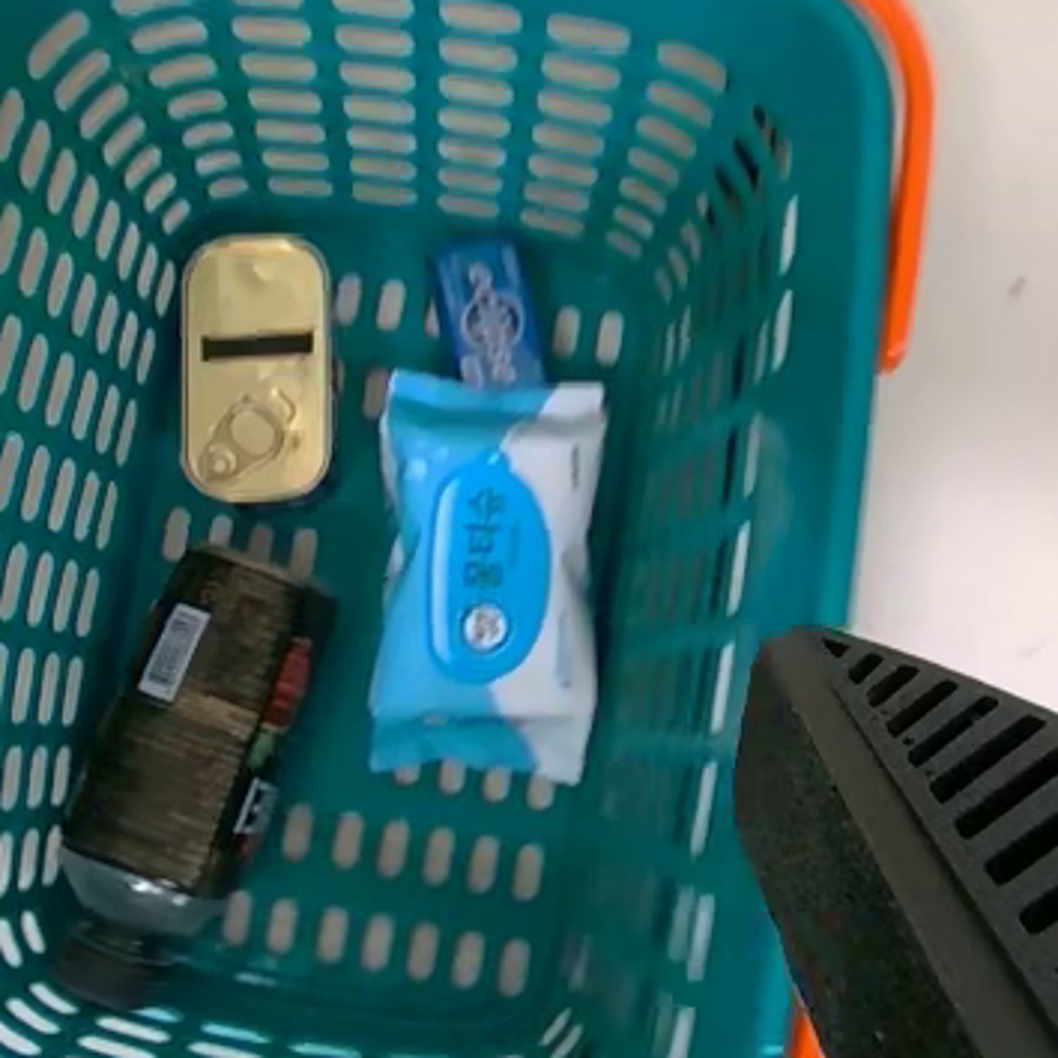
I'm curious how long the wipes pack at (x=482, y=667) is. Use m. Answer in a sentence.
Taking its longest dimension, the wipes pack at (x=482, y=667) measures about 0.143 m.
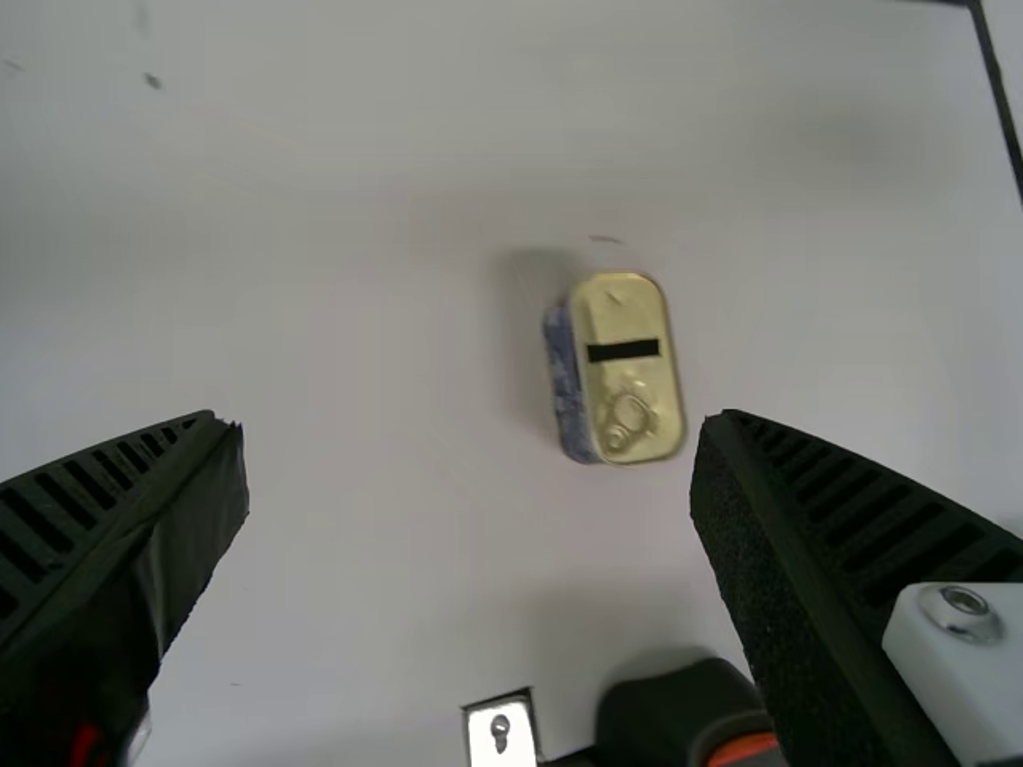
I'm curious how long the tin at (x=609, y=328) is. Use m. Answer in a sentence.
Taking its longest dimension, the tin at (x=609, y=328) measures about 0.095 m.
